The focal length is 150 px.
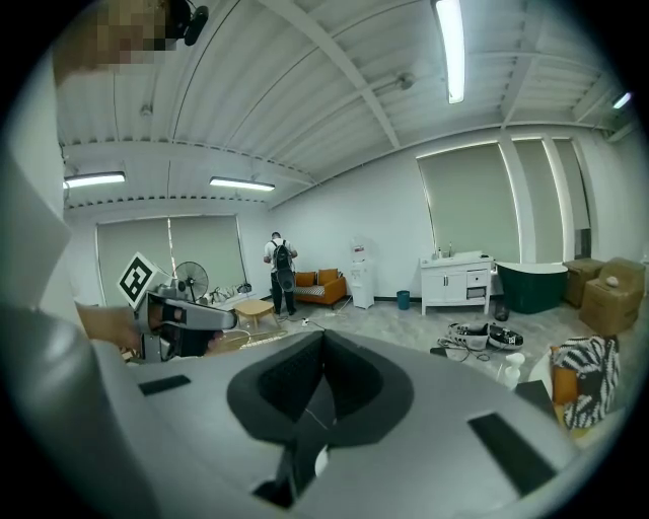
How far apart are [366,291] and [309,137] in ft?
8.599

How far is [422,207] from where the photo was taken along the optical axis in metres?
2.186

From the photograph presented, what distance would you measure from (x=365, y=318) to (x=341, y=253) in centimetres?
141.8

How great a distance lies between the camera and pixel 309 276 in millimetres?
3515

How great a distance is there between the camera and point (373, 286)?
2854mm

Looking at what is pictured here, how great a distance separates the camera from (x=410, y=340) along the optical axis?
4.994 ft

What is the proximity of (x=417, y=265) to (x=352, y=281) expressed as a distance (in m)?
1.171

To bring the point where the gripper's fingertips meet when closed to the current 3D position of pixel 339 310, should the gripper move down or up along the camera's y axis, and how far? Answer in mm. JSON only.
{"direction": "down", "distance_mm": 927}

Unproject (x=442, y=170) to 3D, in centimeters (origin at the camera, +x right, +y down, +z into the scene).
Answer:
(191.5, -141.4, 191.3)

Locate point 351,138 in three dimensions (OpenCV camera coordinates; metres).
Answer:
(0.415, -1.846, 1.988)

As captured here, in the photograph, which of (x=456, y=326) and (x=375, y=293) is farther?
(x=375, y=293)

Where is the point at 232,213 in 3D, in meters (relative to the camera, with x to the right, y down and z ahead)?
(-2.417, -1.177, 3.603)

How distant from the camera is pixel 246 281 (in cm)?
391.2

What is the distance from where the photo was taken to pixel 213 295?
3.065 m

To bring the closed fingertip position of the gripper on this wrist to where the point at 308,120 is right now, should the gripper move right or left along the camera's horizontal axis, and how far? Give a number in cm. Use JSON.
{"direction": "left", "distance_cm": 18.5}

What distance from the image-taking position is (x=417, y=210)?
2.243 metres

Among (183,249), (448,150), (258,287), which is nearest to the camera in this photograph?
(448,150)

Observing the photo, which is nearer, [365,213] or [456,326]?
[456,326]

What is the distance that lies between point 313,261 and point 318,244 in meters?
0.427

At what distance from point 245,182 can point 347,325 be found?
9.044ft

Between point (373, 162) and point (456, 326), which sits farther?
point (373, 162)

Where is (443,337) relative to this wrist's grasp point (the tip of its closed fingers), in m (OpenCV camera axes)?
(1.362, 0.848, 1.257)

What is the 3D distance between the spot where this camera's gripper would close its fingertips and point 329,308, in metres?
2.947

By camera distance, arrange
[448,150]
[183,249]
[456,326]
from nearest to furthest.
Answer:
[456,326], [448,150], [183,249]

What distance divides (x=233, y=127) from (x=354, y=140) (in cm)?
173.9

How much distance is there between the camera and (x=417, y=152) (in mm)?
2059

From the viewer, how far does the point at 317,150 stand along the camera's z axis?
2.228 m
